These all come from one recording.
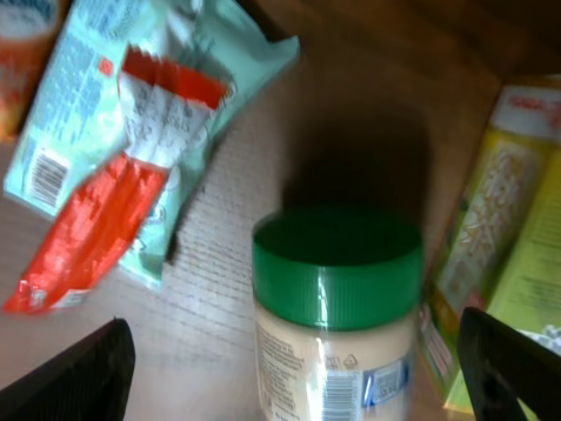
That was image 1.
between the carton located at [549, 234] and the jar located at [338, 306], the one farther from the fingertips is the carton.
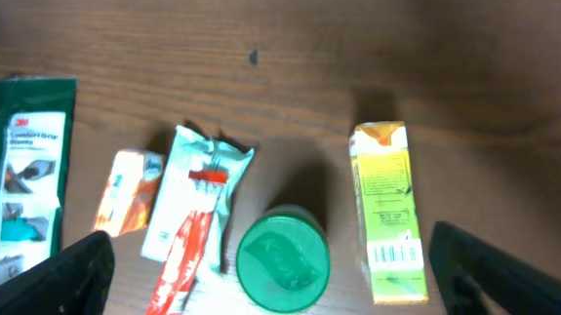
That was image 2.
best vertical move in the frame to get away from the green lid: up
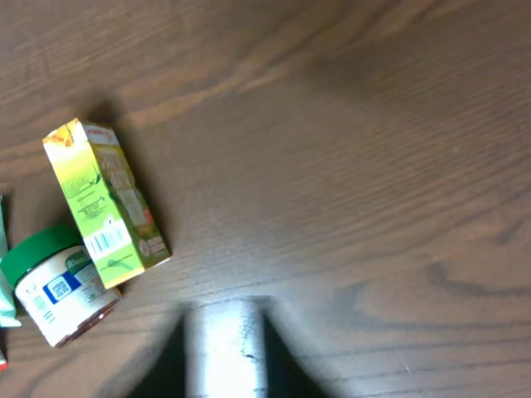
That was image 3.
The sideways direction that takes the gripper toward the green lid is left.
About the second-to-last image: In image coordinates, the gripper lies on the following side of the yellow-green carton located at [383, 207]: left.
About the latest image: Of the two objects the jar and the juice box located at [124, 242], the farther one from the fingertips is the jar.
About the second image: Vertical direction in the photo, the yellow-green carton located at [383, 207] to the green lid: down.
